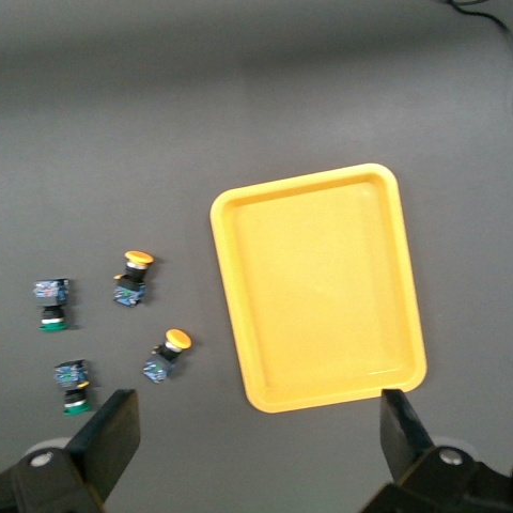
would the yellow tray @ (313, 283) be more than 0.6m across
(A) No (B) Yes
(A) No
